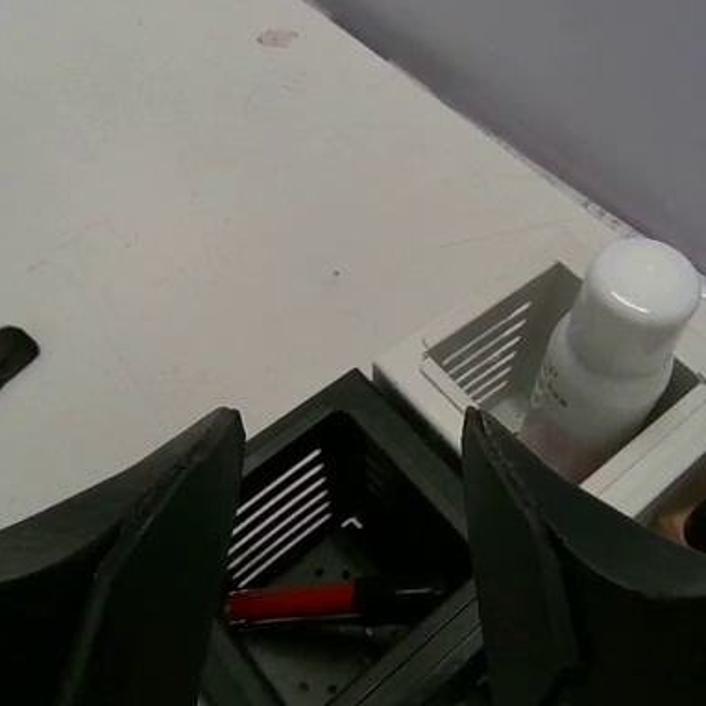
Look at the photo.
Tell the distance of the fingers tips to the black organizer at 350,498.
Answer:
approximately 0.181 m
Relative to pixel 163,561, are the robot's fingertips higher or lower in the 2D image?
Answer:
higher
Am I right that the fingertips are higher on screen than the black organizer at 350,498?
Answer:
yep
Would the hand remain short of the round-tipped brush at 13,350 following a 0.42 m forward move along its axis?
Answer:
nope
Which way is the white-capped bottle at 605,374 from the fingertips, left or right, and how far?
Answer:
0.081 m to the right
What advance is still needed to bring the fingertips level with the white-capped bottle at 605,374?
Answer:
approximately 0.066 m
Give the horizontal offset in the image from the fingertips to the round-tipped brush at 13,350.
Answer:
0.210 m to the left
